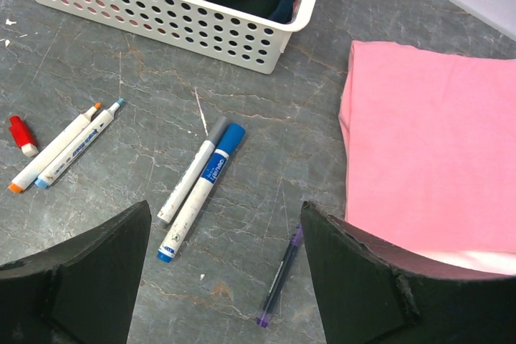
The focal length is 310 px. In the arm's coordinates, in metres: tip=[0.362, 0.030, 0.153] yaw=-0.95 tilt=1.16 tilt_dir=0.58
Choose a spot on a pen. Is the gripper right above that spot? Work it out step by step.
Pen: at (26, 177)
Going straight down, the gripper lands at: (211, 232)
Gap right in the image ≈ -0.168 m
Gap up in the image ≈ 0.047 m
Image right, in the arm's axes = (cos(yaw), sin(yaw)) = (cos(-0.95), sin(-0.95)) = (0.582, -0.813)
Image up, in the arm's axes = (-sin(yaw), cos(yaw)) = (0.813, 0.582)
Move = gap right × image right + gap up × image up = -0.168 × (0.582, -0.813) + 0.047 × (0.813, 0.582) = (-0.060, 0.164) m
Target = tip + move = (0.362, 0.030) + (-0.060, 0.164) = (0.302, 0.194) m
Length of the move = √((-0.060)² + 0.164²) = 0.175 m
Lined up (within 0.02 m)? 0.175 ≥ 0.02, so no
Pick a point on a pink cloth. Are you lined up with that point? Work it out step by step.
Pink cloth: at (438, 109)
Going straight down, the gripper lands at: (211, 232)
Gap right in the image ≈ 0.217 m
Gap up in the image ≈ 0.116 m
Image right, in the arm's axes = (cos(yaw), sin(yaw)) = (cos(-0.95), sin(-0.95)) = (0.582, -0.813)
Image up, in the arm's axes = (-sin(yaw), cos(yaw)) = (0.813, 0.582)
Move = gap right × image right + gap up × image up = 0.217 × (0.582, -0.813) + 0.116 × (0.813, 0.582) = (0.221, -0.109) m
Target = tip + move = (0.362, 0.030) + (0.221, -0.109) = (0.583, -0.079) m
Length of the move = √(0.221² + (-0.109)²) = 0.246 m
Lined up (within 0.02 m)? 0.246 ≥ 0.02, so no
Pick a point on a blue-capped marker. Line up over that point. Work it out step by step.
Blue-capped marker: at (235, 132)
Going straight down, the gripper lands at: (211, 232)
Gap right in the image ≈ 0.021 m
Gap up in the image ≈ 0.094 m
Image right, in the arm's axes = (cos(yaw), sin(yaw)) = (cos(-0.95), sin(-0.95)) = (0.582, -0.813)
Image up, in the arm's axes = (-sin(yaw), cos(yaw)) = (0.813, 0.582)
Move = gap right × image right + gap up × image up = 0.021 × (0.582, -0.813) + 0.094 × (0.813, 0.582) = (0.089, 0.038) m
Target = tip + move = (0.362, 0.030) + (0.089, 0.038) = (0.451, 0.068) m
Length of the move = √(0.089² + 0.038²) = 0.097 m
Lined up before the move (within 0.02 m)? 0.097 ≥ 0.02, so no
